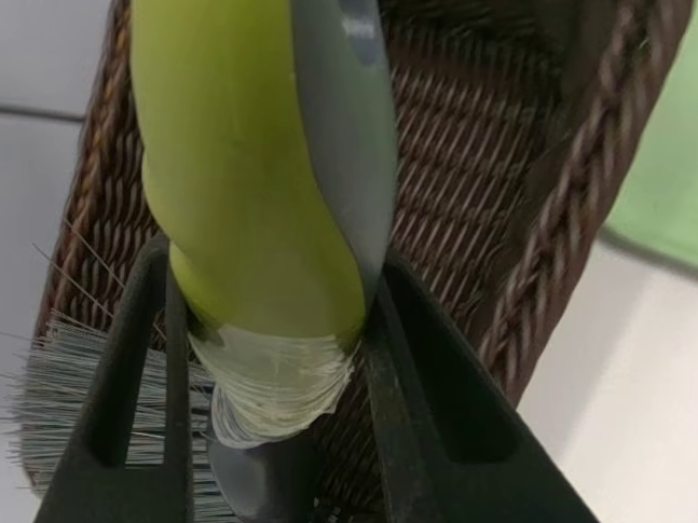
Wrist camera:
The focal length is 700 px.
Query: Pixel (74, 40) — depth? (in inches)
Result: 10.5 in.
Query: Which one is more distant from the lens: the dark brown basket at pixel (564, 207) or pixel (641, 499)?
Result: That's pixel (641, 499).
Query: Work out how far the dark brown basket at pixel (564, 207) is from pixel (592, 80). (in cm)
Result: It's about 3.6 cm.
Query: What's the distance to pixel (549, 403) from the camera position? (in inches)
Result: About 12.3 in from the camera.
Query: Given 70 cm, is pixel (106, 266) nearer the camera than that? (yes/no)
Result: Yes.
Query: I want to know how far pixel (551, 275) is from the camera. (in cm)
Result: Looks like 20.8 cm.
